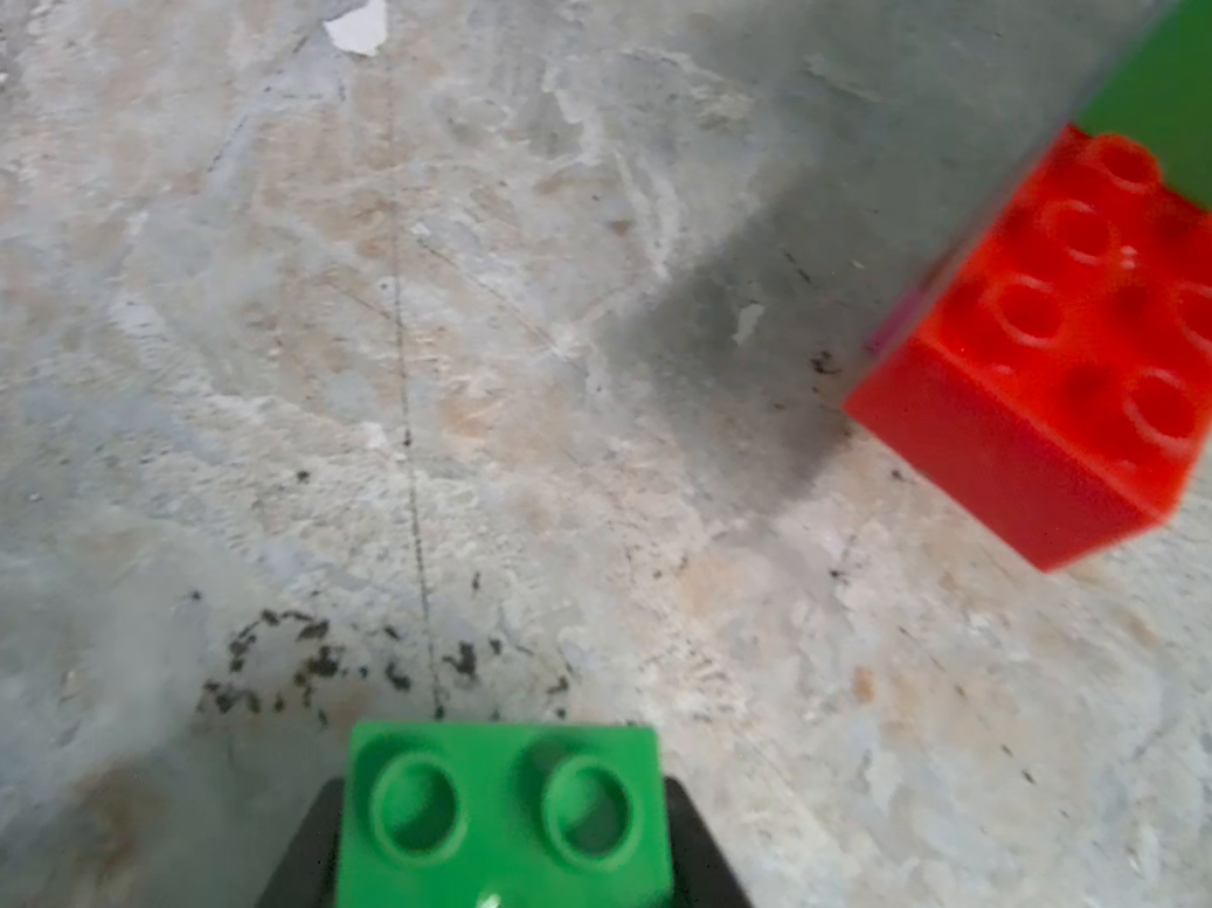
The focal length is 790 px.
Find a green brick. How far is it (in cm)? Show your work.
Location: (501, 879)
Opposite edges: (338, 882), (672, 882)
Apparent size = 672 - 338 = 334 px
Real size: about 3.1 cm
Depth = focal length * real size / apparent size = 790 * 3.1 / 334 = 7.3 cm
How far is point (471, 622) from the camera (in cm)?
12.9
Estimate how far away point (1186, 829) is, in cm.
12.6
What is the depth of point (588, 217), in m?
0.173
